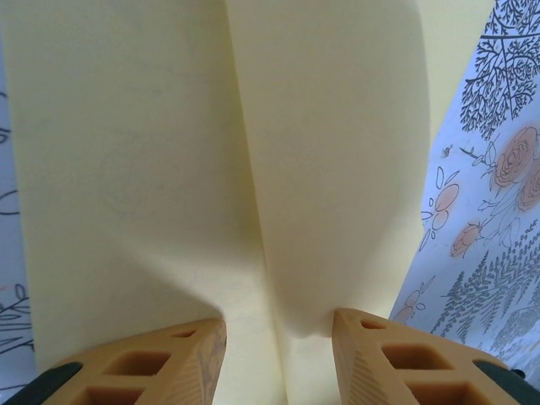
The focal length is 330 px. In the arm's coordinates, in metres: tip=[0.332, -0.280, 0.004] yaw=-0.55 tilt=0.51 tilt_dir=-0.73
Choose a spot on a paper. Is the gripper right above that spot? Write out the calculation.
Paper: pixel (471, 288)
Going straight down, the gripper lands at: (262, 311)
Error right in the image ≈ 0.132 m
Error up in the image ≈ -0.060 m (measured in the arm's xy plane; from this camera angle, the point appears above the landing spot)
Image right, in the arm's axes = (cos(yaw), sin(yaw)) = (cos(-0.55), sin(-0.55)) = (0.853, -0.523)
Image up, in the arm's axes = (-sin(yaw), cos(yaw)) = (0.523, 0.853)
Move = error right × image right + error up × image up = 0.132 × (0.853, -0.523) + (-0.060) × (0.523, 0.853) = (0.081, -0.120) m
New position = tip + move = (0.332, -0.280) + (0.081, -0.120) = (0.413, -0.400) m
Length of the move = √(0.081² + (-0.120)²) = 0.145 m
Lined up (within 0.02 m)? 0.145 ≥ 0.02, so no
